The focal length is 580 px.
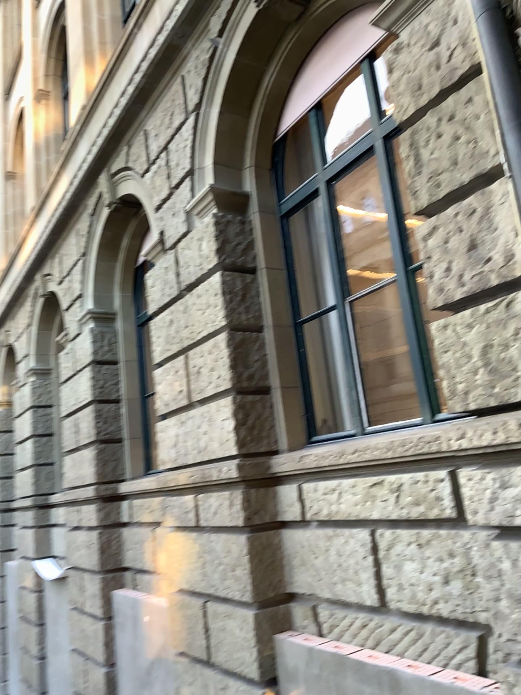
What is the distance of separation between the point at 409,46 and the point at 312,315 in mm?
2158

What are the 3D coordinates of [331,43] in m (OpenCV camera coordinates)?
(0.59, -2.42, 4.71)

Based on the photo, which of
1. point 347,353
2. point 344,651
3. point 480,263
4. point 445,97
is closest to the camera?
point 480,263

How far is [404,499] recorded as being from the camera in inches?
130

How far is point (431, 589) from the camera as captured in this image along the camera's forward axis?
3.05m

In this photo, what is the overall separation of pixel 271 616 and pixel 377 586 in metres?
0.97

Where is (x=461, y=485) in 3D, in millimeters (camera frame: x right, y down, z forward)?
(970, 700, 2766)

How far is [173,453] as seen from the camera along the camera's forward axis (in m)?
4.95

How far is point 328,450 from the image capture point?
3773 mm

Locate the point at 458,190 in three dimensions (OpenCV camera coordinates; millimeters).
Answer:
(924, -695, 2670)

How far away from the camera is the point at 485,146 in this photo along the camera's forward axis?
2539mm

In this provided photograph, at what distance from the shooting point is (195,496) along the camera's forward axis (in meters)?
4.68

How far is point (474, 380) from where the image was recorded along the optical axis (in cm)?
252

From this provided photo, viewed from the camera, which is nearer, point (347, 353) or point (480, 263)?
point (480, 263)

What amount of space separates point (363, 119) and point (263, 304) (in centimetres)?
159

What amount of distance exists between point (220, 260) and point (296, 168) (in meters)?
1.11

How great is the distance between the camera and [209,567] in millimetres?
4520

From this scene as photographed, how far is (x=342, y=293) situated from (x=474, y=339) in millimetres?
1832

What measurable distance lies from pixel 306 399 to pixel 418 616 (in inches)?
73.6

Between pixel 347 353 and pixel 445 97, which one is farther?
pixel 347 353

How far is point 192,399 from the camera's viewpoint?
4766 millimetres

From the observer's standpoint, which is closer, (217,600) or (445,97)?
(445,97)

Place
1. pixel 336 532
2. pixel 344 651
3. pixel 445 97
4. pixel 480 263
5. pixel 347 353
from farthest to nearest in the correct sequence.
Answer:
1. pixel 347 353
2. pixel 336 532
3. pixel 344 651
4. pixel 445 97
5. pixel 480 263
